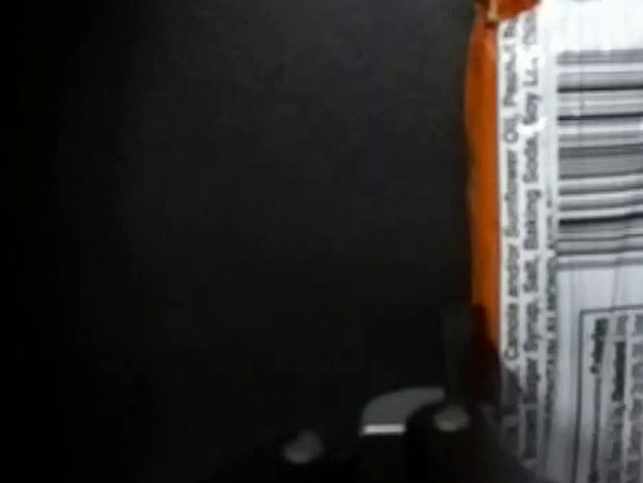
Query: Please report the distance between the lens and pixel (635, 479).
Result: 15.2cm.
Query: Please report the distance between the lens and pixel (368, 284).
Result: 18.4cm.
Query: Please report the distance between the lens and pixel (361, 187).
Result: 18.0cm.
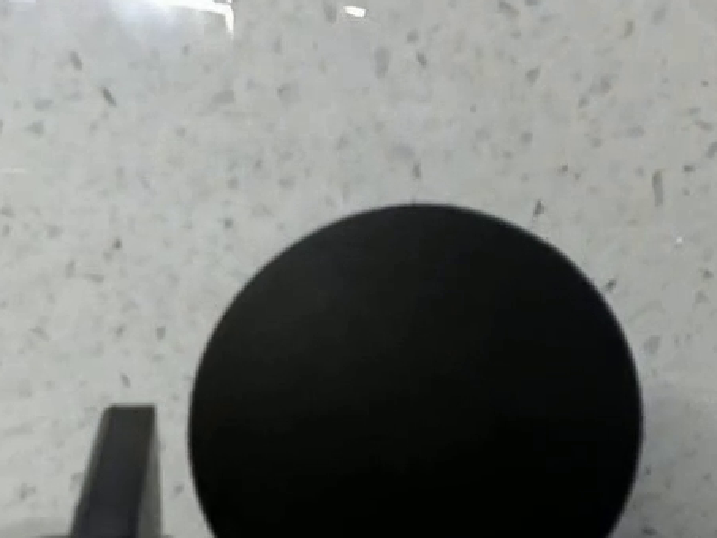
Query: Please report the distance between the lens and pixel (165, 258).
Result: 20.6cm.
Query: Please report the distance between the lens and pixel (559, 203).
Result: 21.3cm.
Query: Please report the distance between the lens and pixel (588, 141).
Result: 21.2cm.
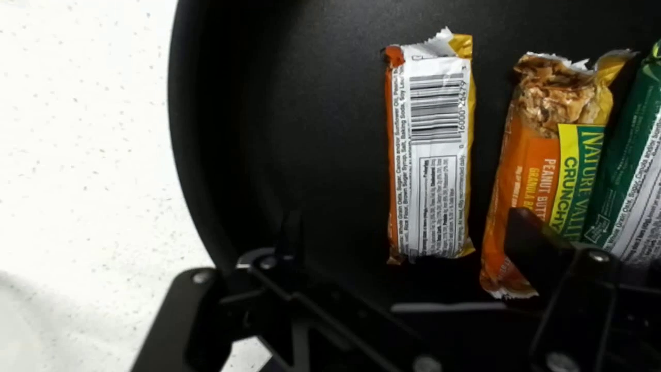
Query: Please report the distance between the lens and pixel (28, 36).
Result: 21.6cm.
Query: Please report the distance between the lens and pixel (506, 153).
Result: 18.9cm.
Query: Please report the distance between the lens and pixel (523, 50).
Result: 18.7cm.
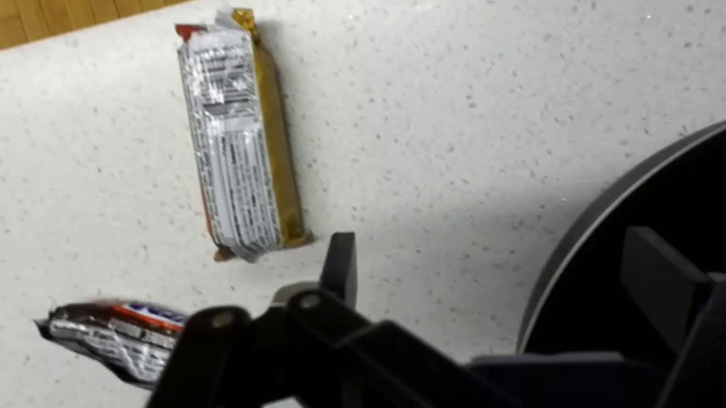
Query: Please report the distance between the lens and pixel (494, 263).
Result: 25.1cm.
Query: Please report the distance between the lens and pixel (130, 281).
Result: 28.6cm.
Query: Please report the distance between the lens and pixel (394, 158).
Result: 24.9cm.
